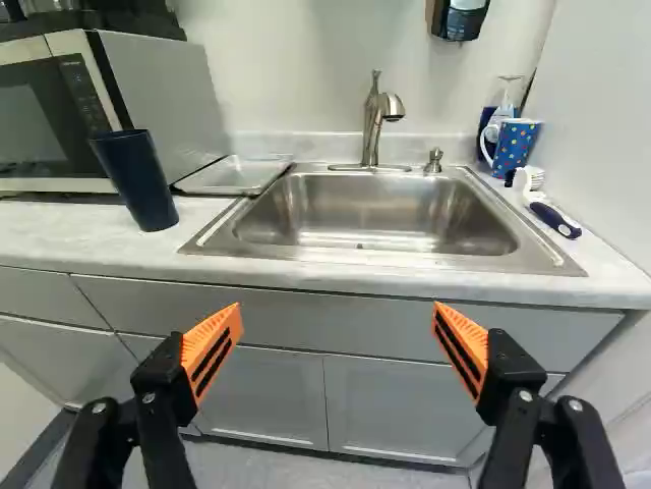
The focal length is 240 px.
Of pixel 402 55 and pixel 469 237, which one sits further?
pixel 402 55

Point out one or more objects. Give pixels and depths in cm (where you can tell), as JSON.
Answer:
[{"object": "counter", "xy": [61, 232], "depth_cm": 45.5}, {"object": "dark blue cup", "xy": [135, 182], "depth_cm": 39.0}, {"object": "dotted blue mug", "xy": [516, 146], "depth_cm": 57.6}, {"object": "microwave", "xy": [61, 113], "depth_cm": 42.6}, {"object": "faucet", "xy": [375, 122]}, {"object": "sink", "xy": [376, 218], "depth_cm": 74.5}]

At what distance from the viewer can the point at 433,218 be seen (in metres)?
0.71

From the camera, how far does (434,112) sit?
72.2cm

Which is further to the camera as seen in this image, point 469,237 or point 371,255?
point 469,237

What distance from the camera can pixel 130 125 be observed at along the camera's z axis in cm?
45.3

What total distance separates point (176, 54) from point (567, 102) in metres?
0.87

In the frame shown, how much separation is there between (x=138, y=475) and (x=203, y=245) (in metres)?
0.88

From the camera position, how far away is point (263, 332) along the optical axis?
45.1cm

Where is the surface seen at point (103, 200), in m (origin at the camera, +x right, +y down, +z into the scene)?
(-0.564, -0.132, 0.579)

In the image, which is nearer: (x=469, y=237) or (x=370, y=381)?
(x=370, y=381)

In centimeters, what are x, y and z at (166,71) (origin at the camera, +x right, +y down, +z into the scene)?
(-37.4, -40.6, 52.6)

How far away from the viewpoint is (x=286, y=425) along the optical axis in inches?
25.51

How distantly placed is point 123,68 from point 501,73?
2.908 feet

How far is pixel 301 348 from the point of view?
475 mm

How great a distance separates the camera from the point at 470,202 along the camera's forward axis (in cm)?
58.8

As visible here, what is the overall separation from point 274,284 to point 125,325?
39.1 cm

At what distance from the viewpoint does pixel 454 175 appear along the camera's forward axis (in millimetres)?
665
